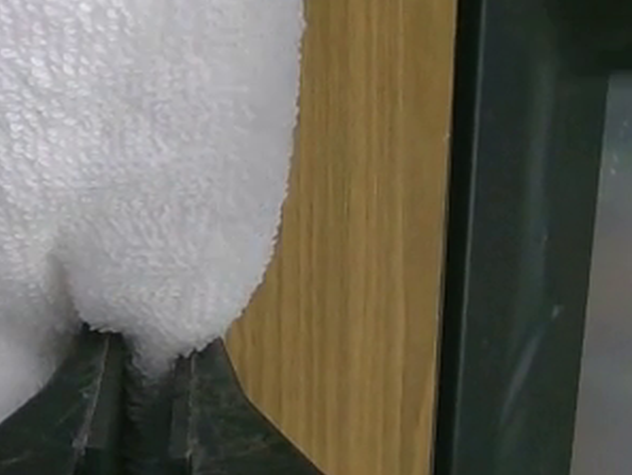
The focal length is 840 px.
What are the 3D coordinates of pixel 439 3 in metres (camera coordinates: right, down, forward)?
(0.037, -0.072, 0.264)

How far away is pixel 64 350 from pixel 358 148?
0.415ft

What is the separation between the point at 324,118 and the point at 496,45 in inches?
3.98

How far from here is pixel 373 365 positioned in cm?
26.4

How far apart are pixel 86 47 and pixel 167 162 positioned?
2.0cm

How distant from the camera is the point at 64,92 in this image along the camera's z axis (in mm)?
113

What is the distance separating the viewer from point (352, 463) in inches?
10.26

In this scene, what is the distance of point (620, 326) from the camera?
49.1 cm

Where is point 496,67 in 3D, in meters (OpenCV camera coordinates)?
(0.061, -0.059, 0.301)

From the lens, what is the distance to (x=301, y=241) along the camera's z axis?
0.222 m

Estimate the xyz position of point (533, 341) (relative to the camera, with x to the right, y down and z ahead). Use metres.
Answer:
(0.090, 0.044, 0.368)

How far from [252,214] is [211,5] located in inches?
1.28

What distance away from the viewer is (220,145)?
0.404ft

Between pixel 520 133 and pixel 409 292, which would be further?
pixel 520 133

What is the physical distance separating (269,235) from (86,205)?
0.033m

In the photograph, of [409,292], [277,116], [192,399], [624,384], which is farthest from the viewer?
[624,384]

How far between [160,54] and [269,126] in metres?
0.022

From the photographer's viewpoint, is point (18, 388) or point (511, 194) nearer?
point (18, 388)

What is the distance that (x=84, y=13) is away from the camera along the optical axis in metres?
0.111

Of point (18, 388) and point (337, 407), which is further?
point (337, 407)

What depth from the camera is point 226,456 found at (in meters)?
0.086

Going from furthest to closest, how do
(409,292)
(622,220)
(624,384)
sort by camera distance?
(624,384) → (622,220) → (409,292)

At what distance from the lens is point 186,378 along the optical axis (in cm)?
11.6
